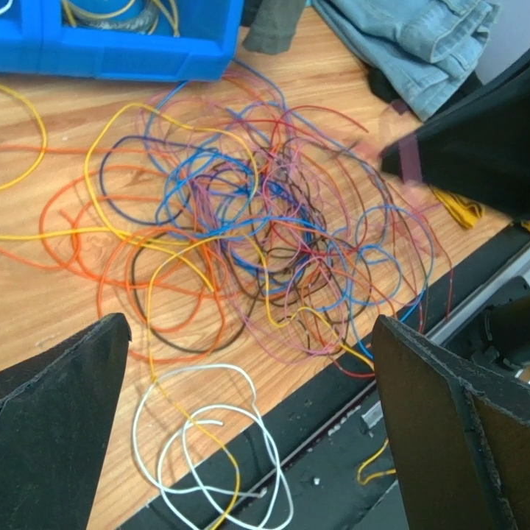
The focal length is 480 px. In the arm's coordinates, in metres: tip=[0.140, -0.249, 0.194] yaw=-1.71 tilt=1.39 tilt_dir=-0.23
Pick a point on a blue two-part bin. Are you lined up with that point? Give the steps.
Blue two-part bin: pixel (20, 43)
Going straight down, the gripper lands at: (116, 426)
Offset right in the image ~ -0.110 m
Offset up in the image ~ 0.220 m
Image right, in the arm's axes = (cos(yaw), sin(yaw)) = (cos(-1.71), sin(-1.71)) = (-0.139, -0.990)
Image up, in the arm's axes = (-sin(yaw), cos(yaw)) = (0.990, -0.139)
Move = offset right * image right + offset up * image up = -0.110 * (-0.139, -0.990) + 0.220 * (0.990, -0.139) = (0.233, 0.078) m
Goal = tip + move = (0.140, -0.249) + (0.233, 0.078) = (0.373, -0.171) m
Length of the move = sqrt(0.233**2 + 0.078**2) = 0.246 m
Lined up (within 0.02 m)? 0.246 >= 0.02, so no
